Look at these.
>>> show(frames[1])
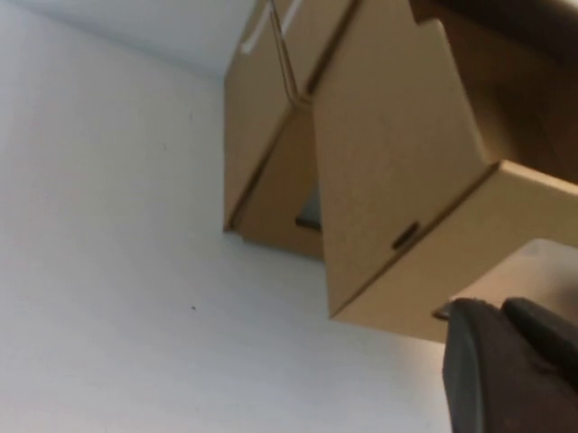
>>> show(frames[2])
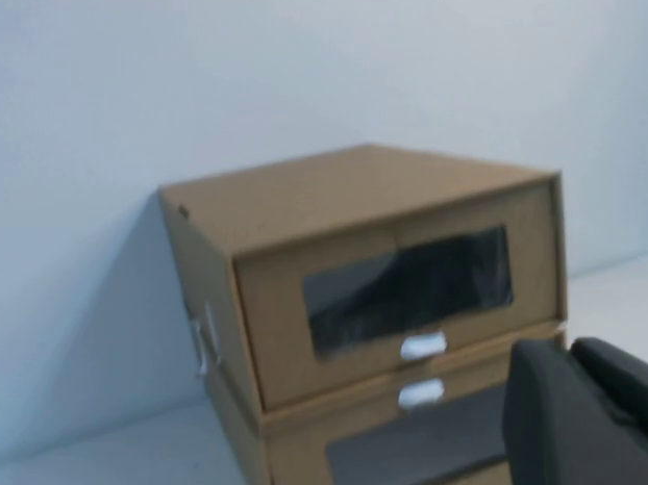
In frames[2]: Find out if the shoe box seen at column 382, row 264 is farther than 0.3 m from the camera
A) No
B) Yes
B) Yes
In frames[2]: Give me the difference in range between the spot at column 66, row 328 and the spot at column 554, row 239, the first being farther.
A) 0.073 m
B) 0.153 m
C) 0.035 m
B) 0.153 m
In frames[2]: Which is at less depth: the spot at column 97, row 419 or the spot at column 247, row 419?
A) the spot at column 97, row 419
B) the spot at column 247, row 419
B) the spot at column 247, row 419
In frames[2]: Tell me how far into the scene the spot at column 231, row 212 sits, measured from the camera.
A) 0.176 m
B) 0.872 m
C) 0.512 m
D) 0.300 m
C) 0.512 m
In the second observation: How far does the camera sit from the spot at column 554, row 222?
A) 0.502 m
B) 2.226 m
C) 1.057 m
A) 0.502 m
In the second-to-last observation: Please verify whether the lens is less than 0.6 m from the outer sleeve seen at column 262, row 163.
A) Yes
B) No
A) Yes
